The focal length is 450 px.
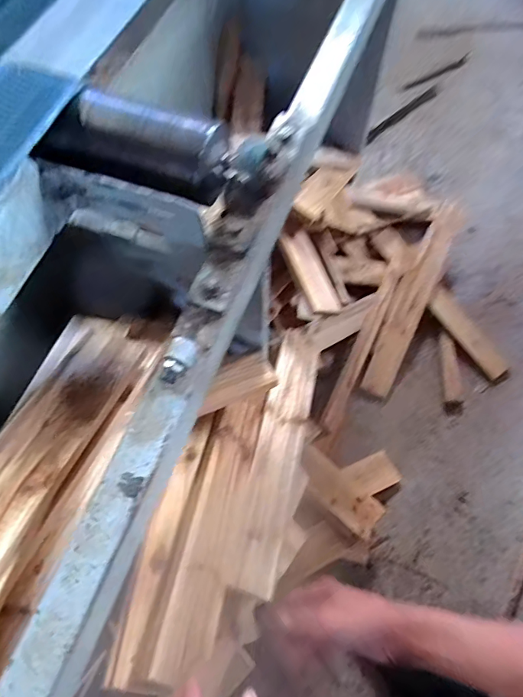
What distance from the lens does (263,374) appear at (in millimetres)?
711

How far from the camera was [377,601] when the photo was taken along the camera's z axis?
413mm

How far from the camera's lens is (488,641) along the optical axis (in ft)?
1.17

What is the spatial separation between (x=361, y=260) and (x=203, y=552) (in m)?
0.89

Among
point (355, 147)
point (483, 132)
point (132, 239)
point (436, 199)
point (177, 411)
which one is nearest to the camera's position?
point (177, 411)

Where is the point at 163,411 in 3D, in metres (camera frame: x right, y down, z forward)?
(-0.087, 0.056, 0.394)

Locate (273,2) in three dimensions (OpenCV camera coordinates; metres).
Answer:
(0.025, -0.718, 0.924)

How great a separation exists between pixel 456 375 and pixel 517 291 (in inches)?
13.56

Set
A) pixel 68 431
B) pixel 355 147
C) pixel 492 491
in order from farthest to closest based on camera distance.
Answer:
pixel 355 147 → pixel 492 491 → pixel 68 431

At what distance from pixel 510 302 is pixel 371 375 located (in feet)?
1.62

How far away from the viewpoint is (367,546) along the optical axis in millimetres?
1017

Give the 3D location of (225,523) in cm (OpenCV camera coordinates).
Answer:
(-5.2, 25.2, 63.9)

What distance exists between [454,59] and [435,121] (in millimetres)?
200

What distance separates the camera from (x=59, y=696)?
1.064 feet

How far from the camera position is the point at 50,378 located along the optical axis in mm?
509

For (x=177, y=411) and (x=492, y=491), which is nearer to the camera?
(x=177, y=411)

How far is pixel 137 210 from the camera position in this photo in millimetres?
426

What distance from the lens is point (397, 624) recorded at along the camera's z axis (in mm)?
392

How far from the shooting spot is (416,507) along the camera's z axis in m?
1.07

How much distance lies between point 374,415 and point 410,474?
0.17 metres

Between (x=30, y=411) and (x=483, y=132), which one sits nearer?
(x=30, y=411)

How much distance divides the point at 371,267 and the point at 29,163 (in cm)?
97.1

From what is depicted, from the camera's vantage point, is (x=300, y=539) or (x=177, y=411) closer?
(x=177, y=411)
